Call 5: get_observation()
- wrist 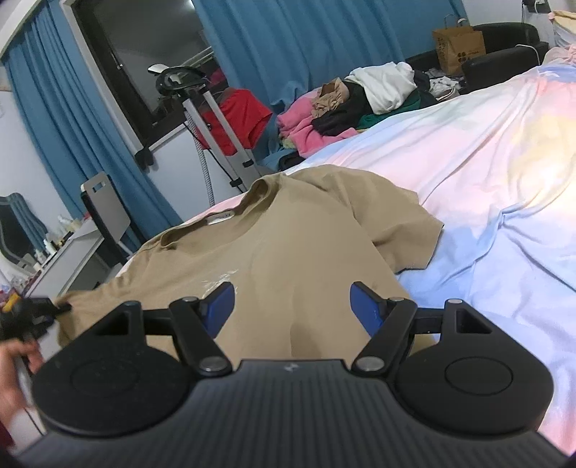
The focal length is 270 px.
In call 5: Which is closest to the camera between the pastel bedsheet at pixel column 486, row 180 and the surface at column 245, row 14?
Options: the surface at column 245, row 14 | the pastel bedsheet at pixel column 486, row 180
the pastel bedsheet at pixel column 486, row 180

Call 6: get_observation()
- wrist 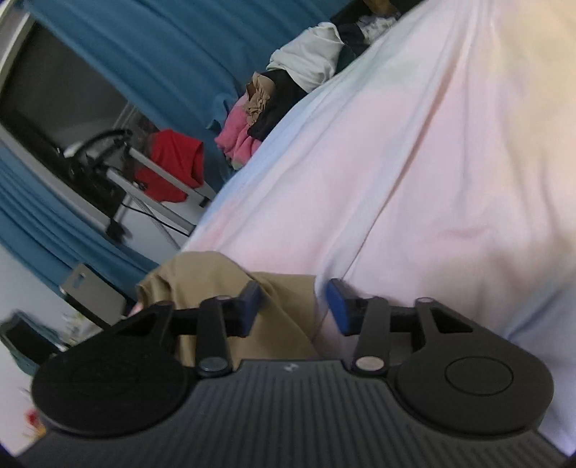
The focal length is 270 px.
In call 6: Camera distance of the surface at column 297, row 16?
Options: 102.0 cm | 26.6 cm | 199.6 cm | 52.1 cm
102.0 cm

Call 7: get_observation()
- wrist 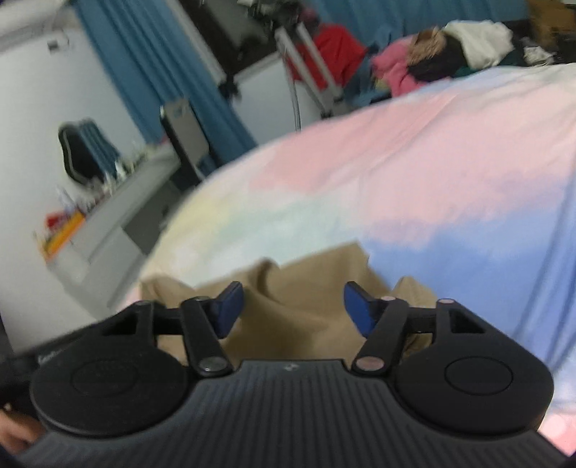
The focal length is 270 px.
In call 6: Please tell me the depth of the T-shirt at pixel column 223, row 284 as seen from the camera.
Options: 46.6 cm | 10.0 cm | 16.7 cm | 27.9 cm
16.7 cm

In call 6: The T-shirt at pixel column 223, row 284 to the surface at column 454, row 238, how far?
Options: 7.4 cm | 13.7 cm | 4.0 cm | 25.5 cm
13.7 cm

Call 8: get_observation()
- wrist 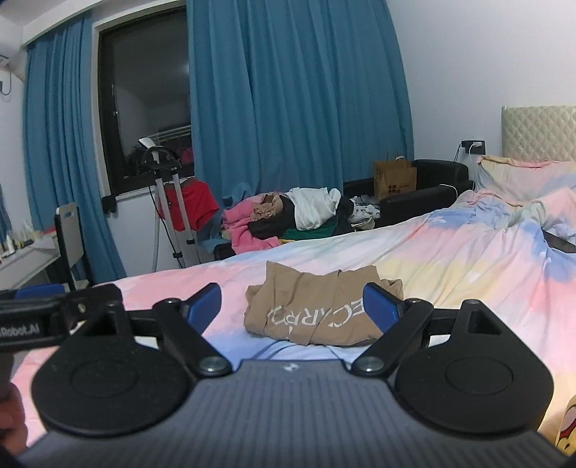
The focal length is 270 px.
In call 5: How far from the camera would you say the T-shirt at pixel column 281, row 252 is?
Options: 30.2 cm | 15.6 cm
30.2 cm

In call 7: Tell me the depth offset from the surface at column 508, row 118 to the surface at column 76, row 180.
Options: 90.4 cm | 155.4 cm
90.4 cm

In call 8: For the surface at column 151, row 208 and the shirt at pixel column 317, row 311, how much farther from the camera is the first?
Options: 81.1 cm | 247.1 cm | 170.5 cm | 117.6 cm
117.6 cm

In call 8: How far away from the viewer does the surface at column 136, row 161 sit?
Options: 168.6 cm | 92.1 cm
168.6 cm

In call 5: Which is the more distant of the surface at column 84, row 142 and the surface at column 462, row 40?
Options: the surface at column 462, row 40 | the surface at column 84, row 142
the surface at column 84, row 142

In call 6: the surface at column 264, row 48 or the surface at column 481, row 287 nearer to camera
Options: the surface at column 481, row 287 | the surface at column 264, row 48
the surface at column 481, row 287

